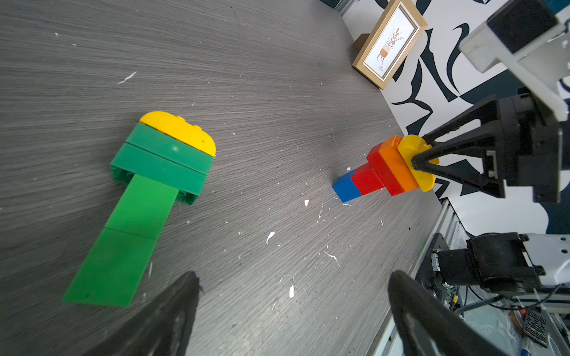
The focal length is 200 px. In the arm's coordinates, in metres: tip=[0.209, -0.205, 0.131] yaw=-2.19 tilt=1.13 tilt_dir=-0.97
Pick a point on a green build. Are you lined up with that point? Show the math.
Green build: pixel (160, 166)
Spot straight below the gripper: (213, 291)
Error right in the picture ≈ -0.069 m
Error up in the picture ≈ 0.079 m
Picture right, in the arm's axes = (cos(yaw), sin(yaw)) = (cos(-2.19), sin(-2.19)) = (-0.580, -0.814)
Picture up, in the arm's axes = (-sin(yaw), cos(yaw)) = (0.814, -0.580)
Move = error right × picture right + error up × picture up = -0.069 × (-0.580, -0.814) + 0.079 × (0.814, -0.580) = (0.104, 0.010) m
New position = tip + move = (0.209, -0.205) + (0.104, 0.010) = (0.313, -0.195) m
Length of the move = √(0.104² + 0.010²) = 0.104 m
Lined up (within 0.02 m)? 0.104 ≥ 0.02, so no
